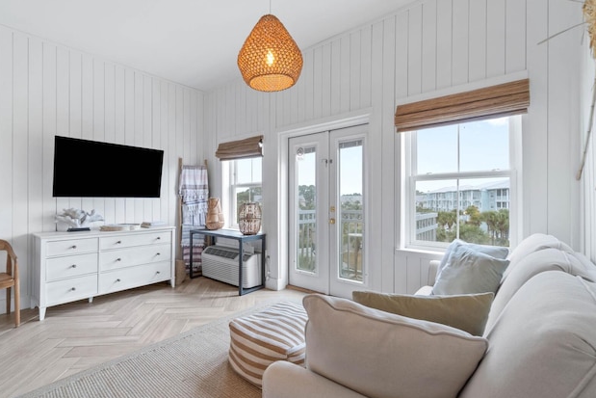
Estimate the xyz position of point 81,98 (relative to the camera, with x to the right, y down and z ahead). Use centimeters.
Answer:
(-256, -118, 344)

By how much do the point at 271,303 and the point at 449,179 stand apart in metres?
2.18

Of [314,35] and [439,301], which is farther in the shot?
[314,35]

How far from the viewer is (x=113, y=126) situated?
12.2 ft

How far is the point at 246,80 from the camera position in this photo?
1856mm

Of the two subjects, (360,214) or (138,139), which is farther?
(138,139)

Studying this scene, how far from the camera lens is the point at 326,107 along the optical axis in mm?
3246

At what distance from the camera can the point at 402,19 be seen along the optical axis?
270cm

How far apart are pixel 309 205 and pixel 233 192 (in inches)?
57.6

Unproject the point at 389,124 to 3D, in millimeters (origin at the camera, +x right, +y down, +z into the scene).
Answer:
(859, -698, 2773)

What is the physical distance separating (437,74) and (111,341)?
3484 mm

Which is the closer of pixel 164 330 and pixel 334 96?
pixel 164 330

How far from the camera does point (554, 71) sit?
2.04m

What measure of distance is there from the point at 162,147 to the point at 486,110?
3888 mm

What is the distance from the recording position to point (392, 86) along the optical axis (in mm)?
2760

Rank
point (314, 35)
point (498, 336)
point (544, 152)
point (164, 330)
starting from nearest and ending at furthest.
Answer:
1. point (498, 336)
2. point (544, 152)
3. point (164, 330)
4. point (314, 35)

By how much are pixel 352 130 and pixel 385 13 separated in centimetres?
112

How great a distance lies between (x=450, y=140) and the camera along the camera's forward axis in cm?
256

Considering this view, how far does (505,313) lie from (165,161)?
4280 mm

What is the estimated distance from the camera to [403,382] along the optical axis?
0.72 meters

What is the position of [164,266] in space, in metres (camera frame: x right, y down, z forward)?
(-1.69, 0.85, 3.70)

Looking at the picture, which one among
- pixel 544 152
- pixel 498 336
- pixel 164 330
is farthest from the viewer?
pixel 164 330

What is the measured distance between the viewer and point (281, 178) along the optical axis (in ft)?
12.2
